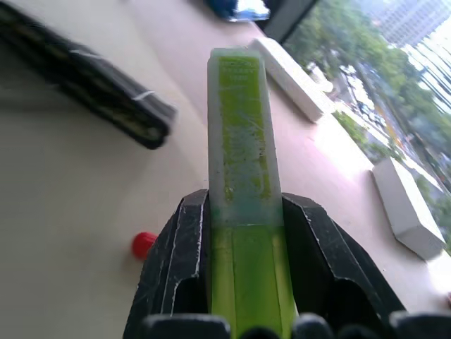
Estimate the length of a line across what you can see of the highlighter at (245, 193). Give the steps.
Actual size ≈ 2.3 cm
Opposite edges: (209, 193), (280, 193)
Size in pixels = 280 - 209 = 71 px
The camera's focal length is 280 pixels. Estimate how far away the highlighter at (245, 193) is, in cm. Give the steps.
Depth = focal length × actual size / size in pixels = 280 × 2.3 / 71 = 9.1 cm
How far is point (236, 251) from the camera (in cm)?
8.1
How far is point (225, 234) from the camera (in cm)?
8.3
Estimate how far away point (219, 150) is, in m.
0.097
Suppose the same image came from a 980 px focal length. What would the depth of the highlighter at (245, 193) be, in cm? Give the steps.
Depth = focal length × actual size / size in pixels = 980 × 2.3 / 71 = 31.7 cm
